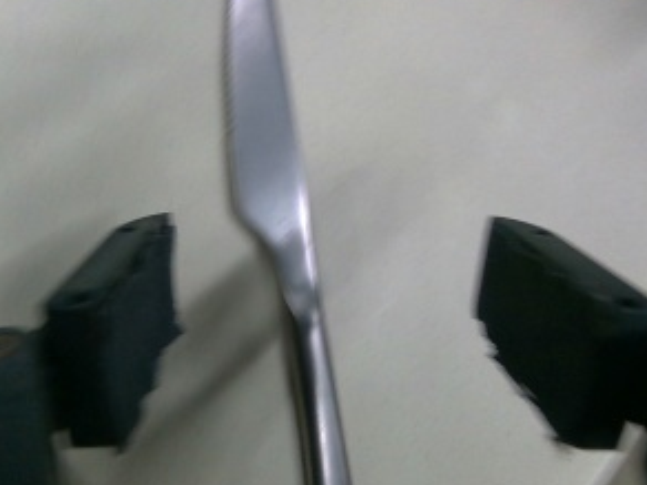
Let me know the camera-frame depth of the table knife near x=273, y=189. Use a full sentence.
Looking through the camera, the table knife near x=273, y=189 is about 14.9 centimeters away.

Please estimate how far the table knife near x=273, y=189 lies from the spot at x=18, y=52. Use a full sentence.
The table knife near x=273, y=189 and the spot at x=18, y=52 sit about 8.2 centimeters from each other.

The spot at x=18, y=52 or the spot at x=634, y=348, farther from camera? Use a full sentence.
Between the spot at x=634, y=348 and the spot at x=18, y=52, the one that lies farther from the camera is the spot at x=18, y=52.

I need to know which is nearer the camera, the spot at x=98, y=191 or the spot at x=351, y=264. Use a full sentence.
For the spot at x=98, y=191 versus the spot at x=351, y=264, closer to the camera is the spot at x=98, y=191.

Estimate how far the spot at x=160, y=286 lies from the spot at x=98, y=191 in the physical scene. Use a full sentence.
The straight-line distance between the spot at x=98, y=191 and the spot at x=160, y=286 is 6.0 centimeters.

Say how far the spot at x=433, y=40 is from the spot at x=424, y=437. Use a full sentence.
The spot at x=433, y=40 and the spot at x=424, y=437 sit about 13.6 centimeters from each other.

